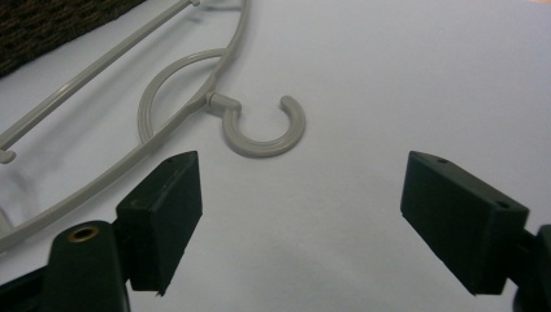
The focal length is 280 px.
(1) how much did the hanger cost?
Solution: Can't tell from a photo.
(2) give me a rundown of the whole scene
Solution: A grey clothes hanger lies on a white surface, partly cut off at the left, with its hook near the middle. Two black gripper fingers come in from the lower left and right, open with nothing between them. Something dark brown with a woven look is in the top left corner.
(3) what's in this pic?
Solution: An open black gripper in front of a grey clothes hanger lying on a white surface.
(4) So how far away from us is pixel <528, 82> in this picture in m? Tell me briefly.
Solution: 0.234 meters from the camera.
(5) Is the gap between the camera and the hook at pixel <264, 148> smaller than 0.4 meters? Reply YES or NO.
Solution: YES.
